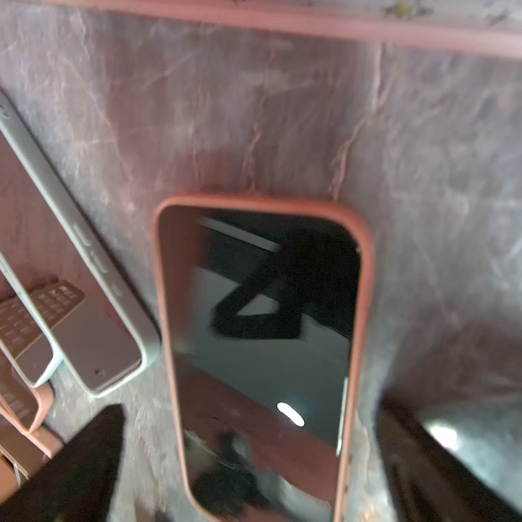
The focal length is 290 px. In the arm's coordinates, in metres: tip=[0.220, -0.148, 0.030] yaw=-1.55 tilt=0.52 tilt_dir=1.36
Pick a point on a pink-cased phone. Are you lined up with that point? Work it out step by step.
Pink-cased phone: at (263, 339)
Spot straight below the gripper: (269, 388)
Offset right in the image ~ -0.003 m
Offset up in the image ~ 0.019 m
Image right, in the arm's axes = (cos(yaw), sin(yaw)) = (cos(-1.55), sin(-1.55)) = (0.021, -1.000)
Image up, in the arm's axes = (-sin(yaw), cos(yaw)) = (1.000, 0.021)
Move = offset right * image right + offset up * image up = -0.003 * (0.021, -1.000) + 0.019 * (1.000, 0.021) = (0.019, 0.003) m
Goal = tip + move = (0.220, -0.148) + (0.019, 0.003) = (0.239, -0.145) m
Length of the move = sqrt(0.019**2 + 0.003**2) = 0.019 m
Lined up (within 0.02 m)? 0.019 < 0.02, so yes
